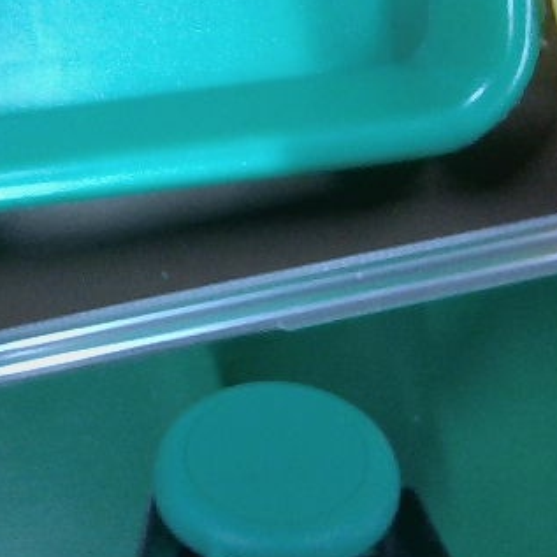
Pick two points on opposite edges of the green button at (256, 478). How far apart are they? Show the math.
Physical size ≈ 4.1 cm
Opposite edges: (155, 478), (399, 478)
Size in pixels = 399 - 155 = 244 px
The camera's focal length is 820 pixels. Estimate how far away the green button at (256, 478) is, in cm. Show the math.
Depth = focal length · physical size / size in pixels = 820 · 4.1 / 244 = 13.8 cm
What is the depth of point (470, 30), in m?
0.202
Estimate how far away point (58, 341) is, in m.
0.184
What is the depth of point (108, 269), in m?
0.242
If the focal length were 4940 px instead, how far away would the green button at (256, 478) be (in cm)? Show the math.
Depth = focal length · physical size / size in pixels = 4940 · 4.1 / 244 = 83.0 cm
